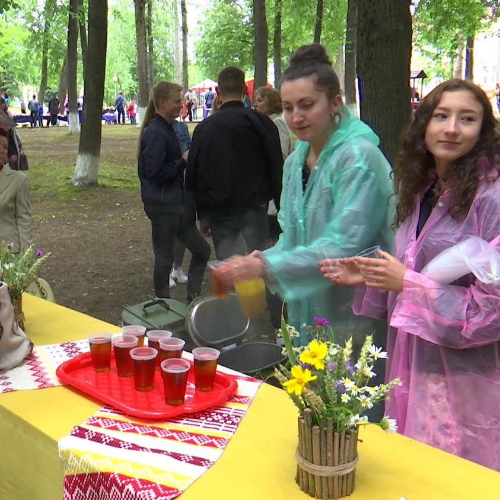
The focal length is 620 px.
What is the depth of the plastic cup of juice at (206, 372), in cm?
193.6
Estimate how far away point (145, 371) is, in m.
1.988
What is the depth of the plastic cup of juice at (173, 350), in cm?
211.5
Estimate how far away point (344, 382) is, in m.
1.381
